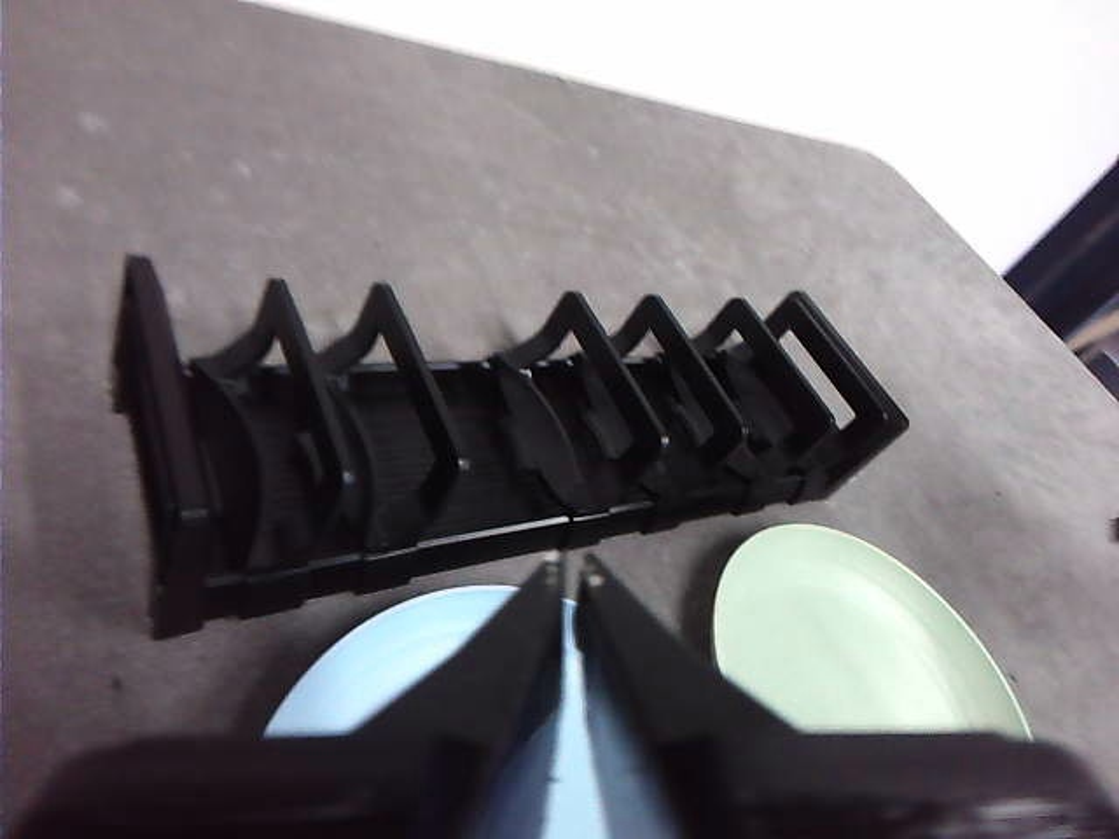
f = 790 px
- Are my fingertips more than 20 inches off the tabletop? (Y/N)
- N
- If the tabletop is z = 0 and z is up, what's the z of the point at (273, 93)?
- 0.0 inches
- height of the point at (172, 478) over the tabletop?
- 3.0 inches
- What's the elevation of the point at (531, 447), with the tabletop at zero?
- 0.7 inches
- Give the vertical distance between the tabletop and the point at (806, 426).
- 2.3 inches
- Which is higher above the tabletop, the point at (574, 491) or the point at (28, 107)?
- the point at (574, 491)
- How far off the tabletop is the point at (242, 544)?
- 0.9 inches
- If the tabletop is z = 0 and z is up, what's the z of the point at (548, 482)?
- 0.7 inches
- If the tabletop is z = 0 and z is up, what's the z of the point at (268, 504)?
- 1.0 inches
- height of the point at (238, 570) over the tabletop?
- 0.9 inches
